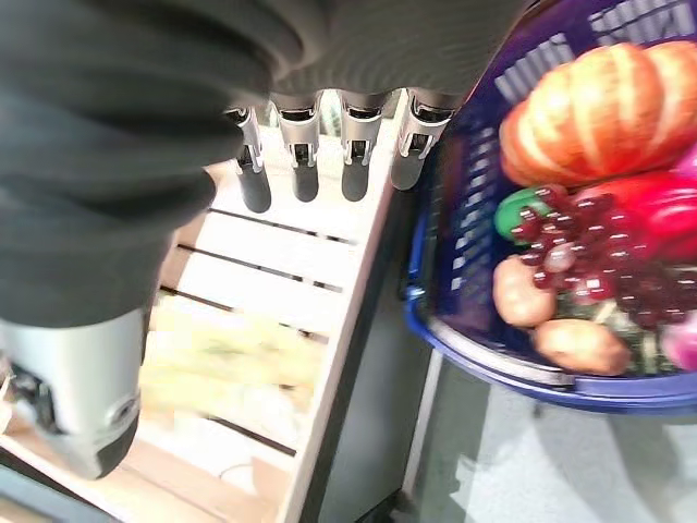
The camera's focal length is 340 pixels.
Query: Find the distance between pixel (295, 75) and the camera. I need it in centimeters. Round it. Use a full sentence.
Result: Pixel (295, 75) has a depth from the camera of 8 cm.
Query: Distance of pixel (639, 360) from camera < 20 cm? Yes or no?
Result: no
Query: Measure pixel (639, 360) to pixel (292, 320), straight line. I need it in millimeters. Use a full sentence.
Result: A string stretched from pixel (639, 360) to pixel (292, 320) would measure 406 mm.
